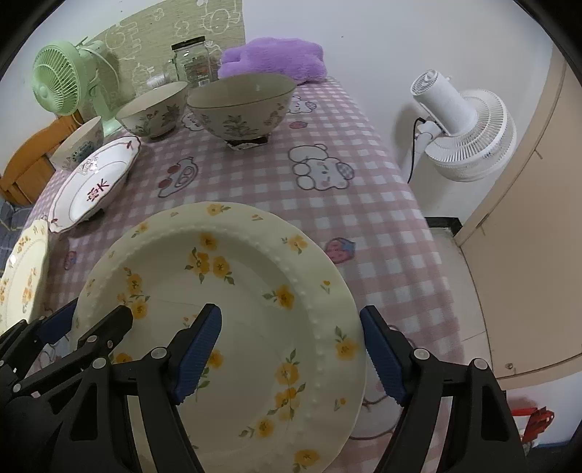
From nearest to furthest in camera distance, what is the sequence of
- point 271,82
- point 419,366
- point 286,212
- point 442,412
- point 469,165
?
point 419,366 → point 442,412 → point 286,212 → point 271,82 → point 469,165

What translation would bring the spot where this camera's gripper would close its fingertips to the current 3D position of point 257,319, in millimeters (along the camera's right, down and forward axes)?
(-21, 8, 8)

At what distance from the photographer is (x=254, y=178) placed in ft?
0.708

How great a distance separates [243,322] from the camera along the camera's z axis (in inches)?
5.45

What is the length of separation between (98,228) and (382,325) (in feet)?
0.955

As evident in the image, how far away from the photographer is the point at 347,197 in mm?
201

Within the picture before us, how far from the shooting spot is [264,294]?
14.0 cm

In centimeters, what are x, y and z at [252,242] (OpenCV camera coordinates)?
(-2.3, -0.4, 13.7)

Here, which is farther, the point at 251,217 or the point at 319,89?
the point at 319,89

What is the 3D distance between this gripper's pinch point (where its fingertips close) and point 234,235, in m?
0.059

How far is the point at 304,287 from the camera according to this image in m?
0.121

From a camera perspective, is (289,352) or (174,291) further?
(174,291)

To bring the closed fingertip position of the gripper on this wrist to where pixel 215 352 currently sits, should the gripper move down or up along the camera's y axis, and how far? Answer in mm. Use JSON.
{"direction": "down", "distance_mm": 31}

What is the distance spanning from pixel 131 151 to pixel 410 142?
0.764 m

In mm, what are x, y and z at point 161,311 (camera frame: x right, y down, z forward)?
(-94, 46, 142)

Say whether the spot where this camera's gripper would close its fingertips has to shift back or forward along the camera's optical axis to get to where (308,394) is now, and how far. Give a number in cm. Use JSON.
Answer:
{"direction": "back", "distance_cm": 3.3}

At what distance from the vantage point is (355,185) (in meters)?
0.209

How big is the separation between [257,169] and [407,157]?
474 millimetres

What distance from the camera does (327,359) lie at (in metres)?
0.101

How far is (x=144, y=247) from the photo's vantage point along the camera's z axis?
14.0 centimetres

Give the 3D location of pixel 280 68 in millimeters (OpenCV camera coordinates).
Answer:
(-17, -362, 342)

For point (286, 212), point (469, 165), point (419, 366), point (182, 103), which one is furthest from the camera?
point (469, 165)

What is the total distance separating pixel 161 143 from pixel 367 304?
13.52 inches

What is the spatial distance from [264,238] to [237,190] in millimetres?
93

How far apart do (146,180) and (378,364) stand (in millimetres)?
293

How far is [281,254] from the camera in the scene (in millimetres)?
132
